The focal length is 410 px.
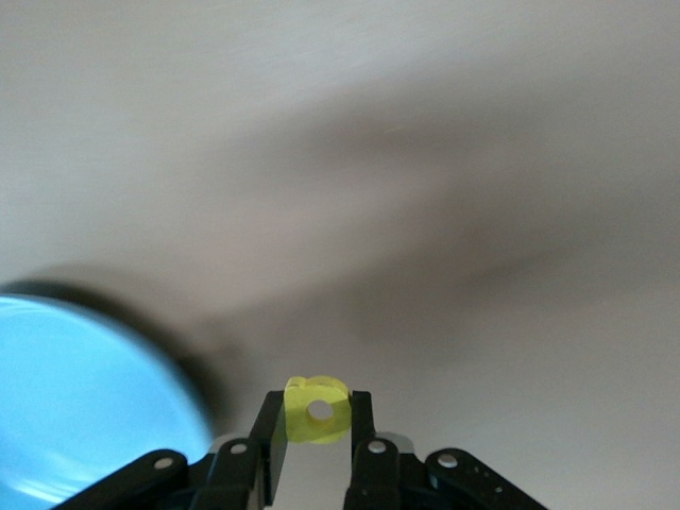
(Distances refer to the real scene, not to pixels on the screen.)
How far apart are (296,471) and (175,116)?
22.3cm

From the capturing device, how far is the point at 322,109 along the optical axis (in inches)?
7.06

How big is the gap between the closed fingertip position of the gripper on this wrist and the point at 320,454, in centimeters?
11.3

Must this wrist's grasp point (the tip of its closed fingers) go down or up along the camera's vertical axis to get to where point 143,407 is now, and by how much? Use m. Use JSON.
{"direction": "down", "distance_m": 0.027}

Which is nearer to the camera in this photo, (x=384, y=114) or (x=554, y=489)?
(x=384, y=114)

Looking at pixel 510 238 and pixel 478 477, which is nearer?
pixel 478 477

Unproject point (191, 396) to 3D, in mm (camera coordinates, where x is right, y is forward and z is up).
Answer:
(-85, 229, -77)

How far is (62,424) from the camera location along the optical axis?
0.861 ft

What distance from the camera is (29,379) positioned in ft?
0.821

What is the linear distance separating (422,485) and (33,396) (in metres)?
0.262

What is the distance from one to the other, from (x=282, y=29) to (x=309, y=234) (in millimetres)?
90

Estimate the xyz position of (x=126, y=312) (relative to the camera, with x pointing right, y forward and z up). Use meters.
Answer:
(-0.123, 0.232, -0.030)

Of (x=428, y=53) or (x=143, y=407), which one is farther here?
(x=143, y=407)

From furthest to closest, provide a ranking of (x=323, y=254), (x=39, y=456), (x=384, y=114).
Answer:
(x=39, y=456) → (x=323, y=254) → (x=384, y=114)

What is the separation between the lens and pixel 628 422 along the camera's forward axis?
22.8 centimetres

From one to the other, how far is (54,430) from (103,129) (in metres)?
0.202

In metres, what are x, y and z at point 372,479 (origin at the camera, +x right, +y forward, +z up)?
(0.007, 0.097, -0.052)

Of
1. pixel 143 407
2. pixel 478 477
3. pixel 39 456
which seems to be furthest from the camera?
pixel 39 456

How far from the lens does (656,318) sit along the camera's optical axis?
20.2cm

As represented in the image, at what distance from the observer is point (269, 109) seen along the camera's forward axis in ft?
0.596

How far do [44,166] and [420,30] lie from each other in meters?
0.189

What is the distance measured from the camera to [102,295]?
229 mm

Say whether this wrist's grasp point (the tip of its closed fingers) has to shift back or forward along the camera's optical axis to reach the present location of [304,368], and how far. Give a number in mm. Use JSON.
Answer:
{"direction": "forward", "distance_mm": 70}

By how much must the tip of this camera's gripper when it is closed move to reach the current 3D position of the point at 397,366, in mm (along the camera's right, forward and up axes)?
(41, 64, 3)

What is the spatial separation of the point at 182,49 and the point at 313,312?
13.8 cm

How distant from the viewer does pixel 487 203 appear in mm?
188

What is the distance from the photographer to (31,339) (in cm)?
23.7
